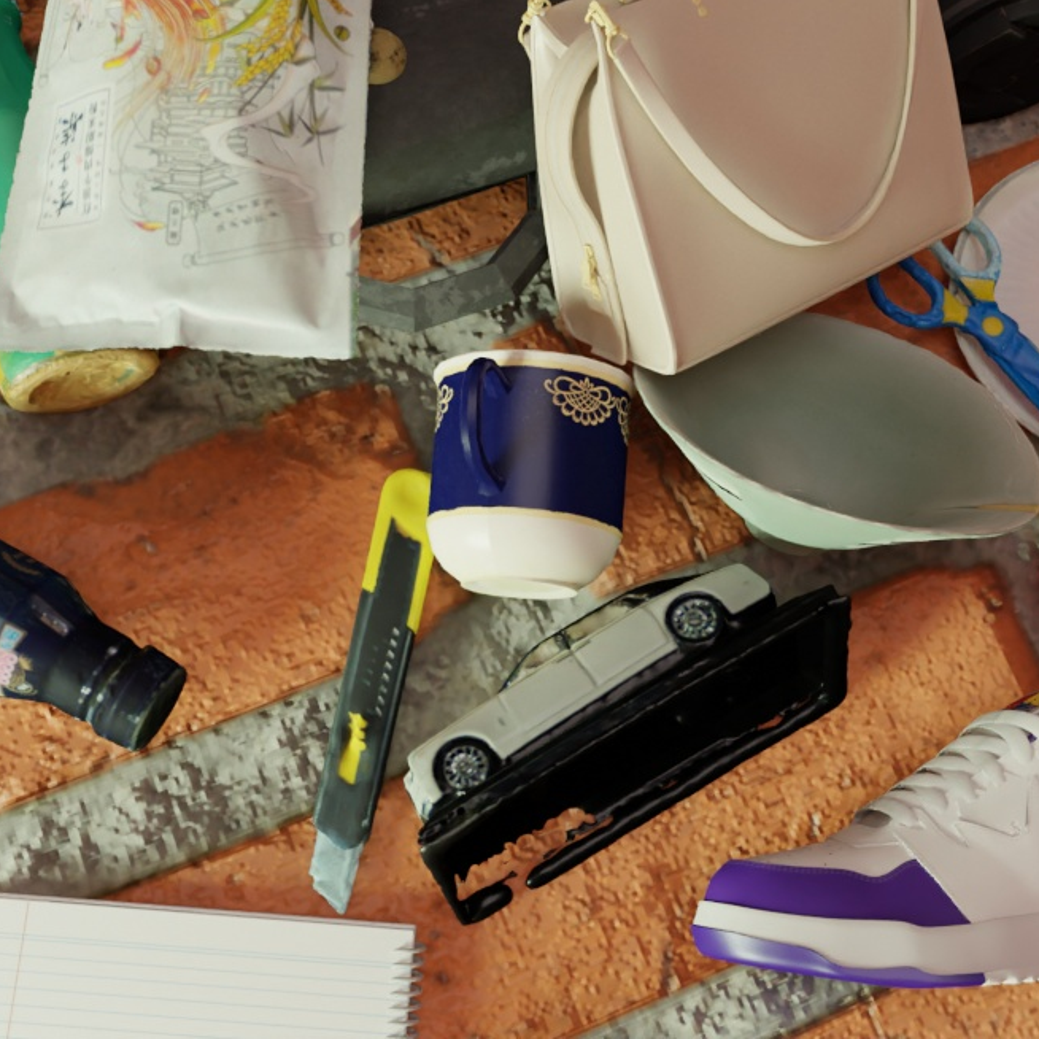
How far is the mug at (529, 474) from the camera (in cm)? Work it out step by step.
Endpoints: (532, 350), (532, 600)
Actual size ≈ 10.2 cm
Size in the image = 600 - 350 = 250 px
Focal length ≈ 1460 px
Depth = focal length · actual size / size in the image = 1460 · 10.2 / 250 = 59.6 cm
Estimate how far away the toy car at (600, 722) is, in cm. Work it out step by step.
Endpoints: (420, 855), (845, 596)
Actual size ≈ 20.3 cm
Size in the image = √((845 - 420)² + (855 - 596)²) = 498 px
Depth = focal length · actual size / size in the image = 1460 · 20.3 / 498 = 59.5 cm
